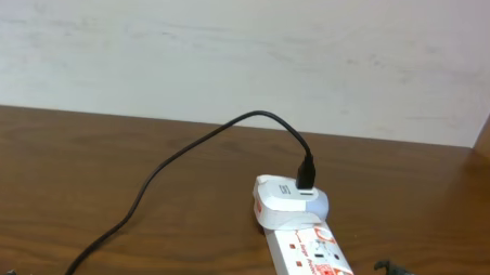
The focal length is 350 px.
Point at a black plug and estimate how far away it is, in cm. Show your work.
Location: (307, 169)
Opposite edges: (305, 155), (305, 188)
Apparent span = 188 − 155 = 33 px
True span ≈ 3.5 cm
Distance = focal length × true span / apparent span = 350 × 3.5 / 33 = 37.1 cm
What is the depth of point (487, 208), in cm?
47.4
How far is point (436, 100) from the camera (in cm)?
61.4
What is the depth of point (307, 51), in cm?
56.8
